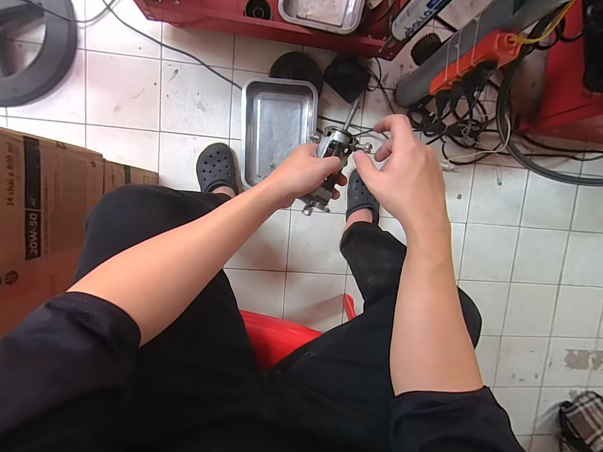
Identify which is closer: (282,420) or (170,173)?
(282,420)

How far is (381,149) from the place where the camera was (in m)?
0.340

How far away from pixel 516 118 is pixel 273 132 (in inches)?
32.55

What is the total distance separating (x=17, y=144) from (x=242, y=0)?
2.072 feet

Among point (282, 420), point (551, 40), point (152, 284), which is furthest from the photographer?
point (551, 40)

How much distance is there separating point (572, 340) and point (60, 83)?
1953 mm

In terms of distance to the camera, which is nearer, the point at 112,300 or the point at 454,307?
the point at 112,300

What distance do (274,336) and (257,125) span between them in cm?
60.0

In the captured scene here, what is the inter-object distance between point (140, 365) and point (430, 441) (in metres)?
0.286

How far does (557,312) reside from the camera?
3.230ft

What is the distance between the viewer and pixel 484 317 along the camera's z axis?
3.181 ft

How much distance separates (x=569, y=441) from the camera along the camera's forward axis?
3.297 feet

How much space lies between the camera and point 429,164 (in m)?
0.281

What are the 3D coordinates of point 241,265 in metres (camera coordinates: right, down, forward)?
(-0.185, 0.121, 0.802)

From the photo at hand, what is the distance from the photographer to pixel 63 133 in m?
0.739

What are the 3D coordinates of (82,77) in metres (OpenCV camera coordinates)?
(-0.628, -0.427, 0.744)

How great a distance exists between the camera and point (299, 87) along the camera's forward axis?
0.751m

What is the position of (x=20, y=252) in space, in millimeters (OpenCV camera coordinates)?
(-398, 37, 368)

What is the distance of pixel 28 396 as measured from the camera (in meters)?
0.158

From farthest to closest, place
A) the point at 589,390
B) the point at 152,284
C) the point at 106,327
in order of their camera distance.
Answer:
the point at 589,390 → the point at 152,284 → the point at 106,327

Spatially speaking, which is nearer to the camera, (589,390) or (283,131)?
(283,131)

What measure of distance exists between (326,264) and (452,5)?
3.004 ft

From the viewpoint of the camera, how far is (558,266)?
96.6 cm
